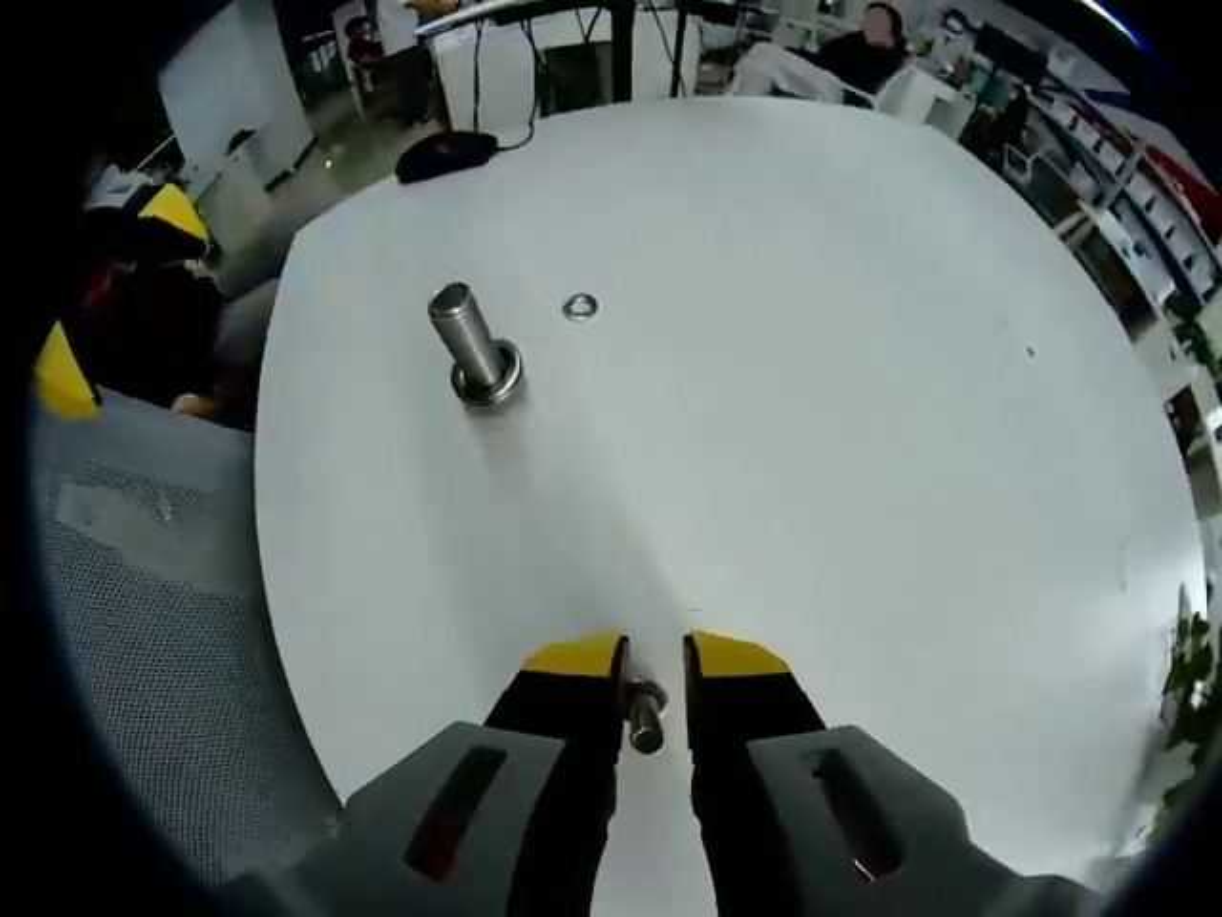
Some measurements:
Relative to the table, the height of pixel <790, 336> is 0.0 inches.
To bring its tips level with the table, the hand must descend 1.3 inches.
